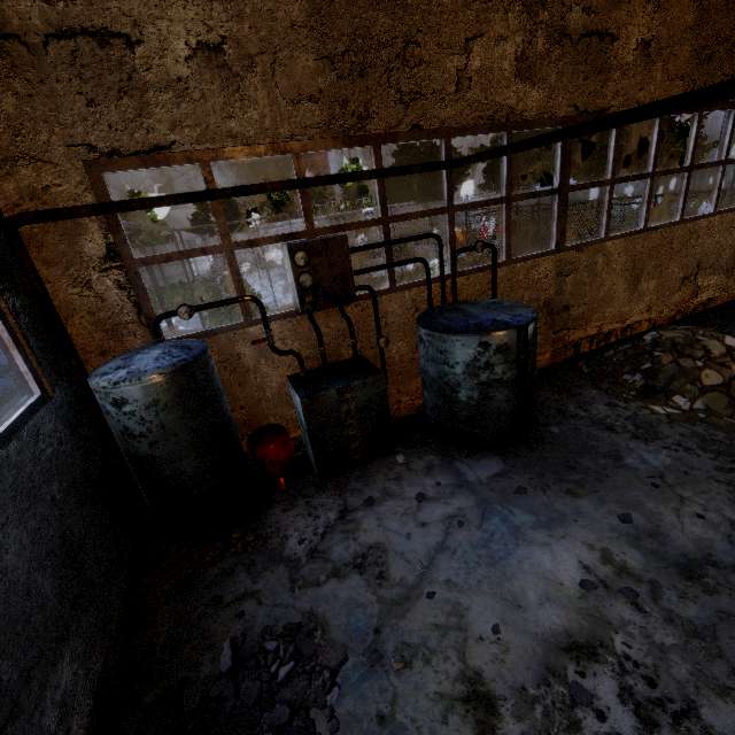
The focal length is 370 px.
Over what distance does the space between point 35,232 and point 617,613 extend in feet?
25.8

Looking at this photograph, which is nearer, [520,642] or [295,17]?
[520,642]

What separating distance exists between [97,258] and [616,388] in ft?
30.2

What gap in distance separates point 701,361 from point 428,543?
640cm

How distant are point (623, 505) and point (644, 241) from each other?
702 cm

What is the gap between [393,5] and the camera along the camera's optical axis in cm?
524

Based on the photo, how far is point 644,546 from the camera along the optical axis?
4.33 meters

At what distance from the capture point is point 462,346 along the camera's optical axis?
5.62 m

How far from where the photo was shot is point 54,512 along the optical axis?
3664mm

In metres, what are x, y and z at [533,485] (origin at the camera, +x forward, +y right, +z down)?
(5.45, 2.46, 1.75)

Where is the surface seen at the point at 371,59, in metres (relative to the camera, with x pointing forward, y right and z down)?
(5.35, 0.06, -4.49)

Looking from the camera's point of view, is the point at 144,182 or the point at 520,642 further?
the point at 144,182

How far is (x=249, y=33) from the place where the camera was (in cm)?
473

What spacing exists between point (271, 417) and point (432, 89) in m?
6.00

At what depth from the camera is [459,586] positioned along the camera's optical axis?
4207 mm

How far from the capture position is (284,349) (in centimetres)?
623

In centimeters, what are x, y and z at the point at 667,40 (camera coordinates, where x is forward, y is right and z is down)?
(722, 590, -642)

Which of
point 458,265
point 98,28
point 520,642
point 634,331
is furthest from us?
point 458,265

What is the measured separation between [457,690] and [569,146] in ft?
28.8

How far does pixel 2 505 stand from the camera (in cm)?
303

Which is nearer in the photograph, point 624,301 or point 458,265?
point 624,301

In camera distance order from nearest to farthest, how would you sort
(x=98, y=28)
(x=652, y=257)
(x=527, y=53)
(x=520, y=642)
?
(x=520, y=642)
(x=98, y=28)
(x=527, y=53)
(x=652, y=257)

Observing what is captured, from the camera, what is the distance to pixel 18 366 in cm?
398
